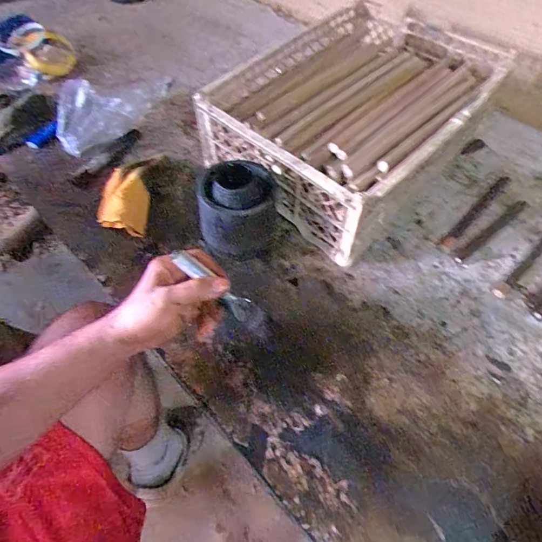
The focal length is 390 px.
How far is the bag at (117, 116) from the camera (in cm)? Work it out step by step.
Edges: (57, 93), (169, 93)
Real size ≈ 20.1 cm
Size in the image = 169 − 57 = 112 px
Depth = focal length × real size ÷ size in the image = 390 × 20.1 ÷ 112 = 70.0 cm
